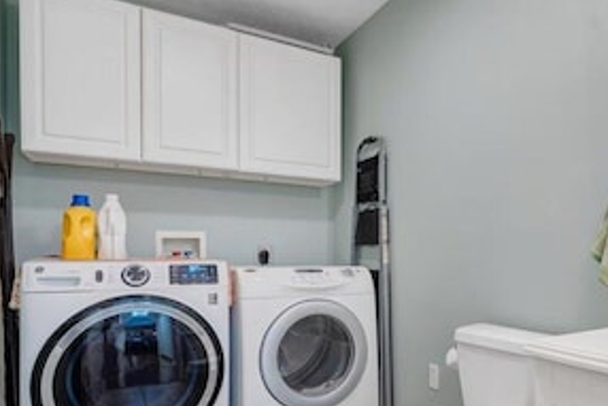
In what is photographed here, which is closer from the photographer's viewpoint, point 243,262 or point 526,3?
point 526,3

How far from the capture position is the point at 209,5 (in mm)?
2898

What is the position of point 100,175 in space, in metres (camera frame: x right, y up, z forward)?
(-0.95, 0.11, 2.85)

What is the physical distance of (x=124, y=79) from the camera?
2596mm

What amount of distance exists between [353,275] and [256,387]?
68cm

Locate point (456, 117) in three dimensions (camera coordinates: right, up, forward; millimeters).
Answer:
(659, 352, 2037)

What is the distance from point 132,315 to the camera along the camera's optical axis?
7.00 feet

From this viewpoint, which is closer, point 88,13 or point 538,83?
point 538,83

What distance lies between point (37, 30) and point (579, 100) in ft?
7.21

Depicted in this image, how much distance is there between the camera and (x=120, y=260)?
87.3 inches

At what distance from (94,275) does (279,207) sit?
4.05ft

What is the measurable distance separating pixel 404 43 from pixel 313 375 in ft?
5.50

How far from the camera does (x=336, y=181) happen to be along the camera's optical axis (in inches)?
119

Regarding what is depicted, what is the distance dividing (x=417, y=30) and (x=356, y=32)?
681 millimetres

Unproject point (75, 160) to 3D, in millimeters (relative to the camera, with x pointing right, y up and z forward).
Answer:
(-991, 166, 2682)

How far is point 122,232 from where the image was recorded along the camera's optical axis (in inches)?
98.4

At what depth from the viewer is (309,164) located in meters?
2.89

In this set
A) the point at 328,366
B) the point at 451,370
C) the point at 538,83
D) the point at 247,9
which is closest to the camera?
the point at 538,83

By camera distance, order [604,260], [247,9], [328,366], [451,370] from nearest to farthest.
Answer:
[604,260] → [451,370] → [328,366] → [247,9]

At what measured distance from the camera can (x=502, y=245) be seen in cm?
172

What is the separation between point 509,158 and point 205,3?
1.86 m

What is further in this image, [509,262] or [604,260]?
[509,262]

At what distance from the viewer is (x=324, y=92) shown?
2947 millimetres
